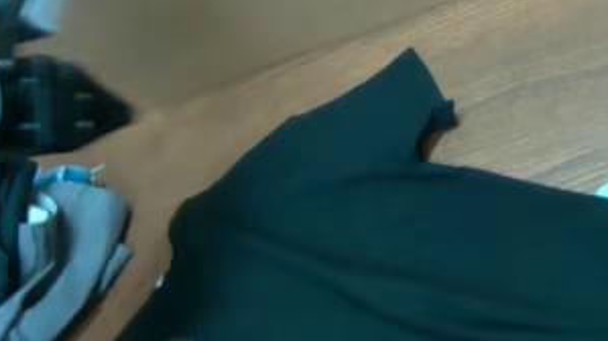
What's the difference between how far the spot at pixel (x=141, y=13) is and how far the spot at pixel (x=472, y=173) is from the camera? around 6.6 in
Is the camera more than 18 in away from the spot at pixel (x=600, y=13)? yes
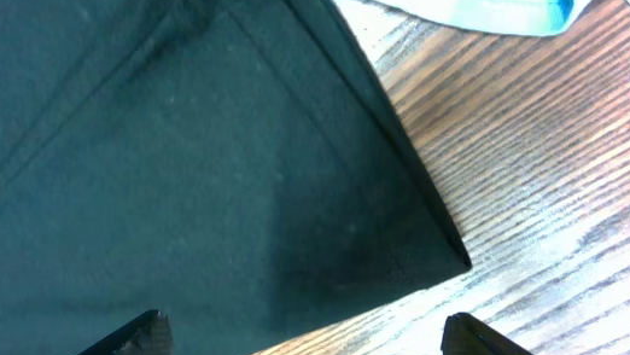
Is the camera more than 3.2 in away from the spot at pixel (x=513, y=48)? yes
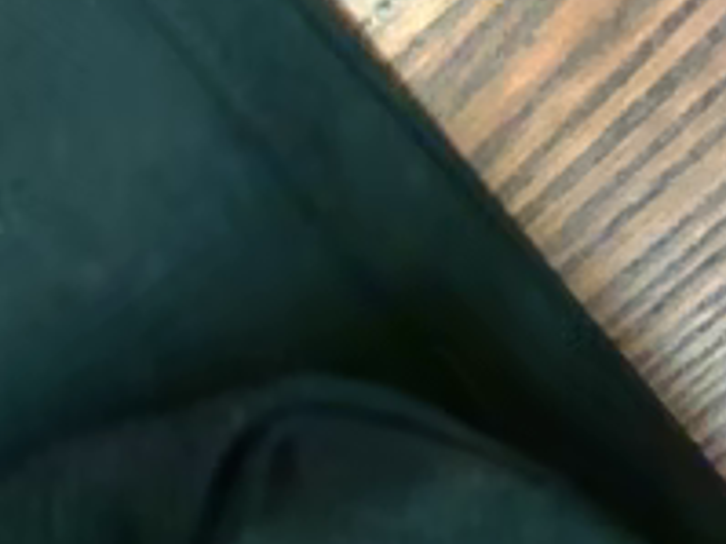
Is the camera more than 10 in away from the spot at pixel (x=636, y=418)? no
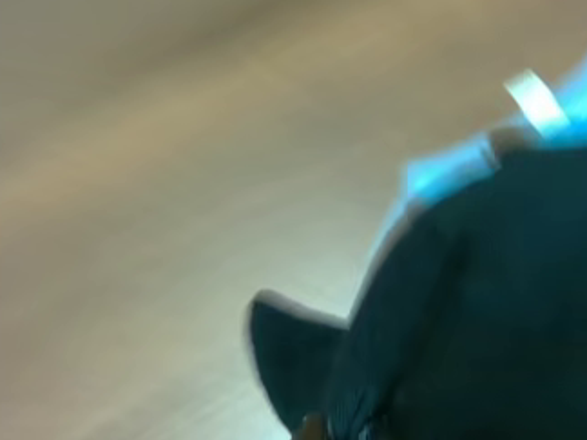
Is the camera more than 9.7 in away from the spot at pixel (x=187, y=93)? yes
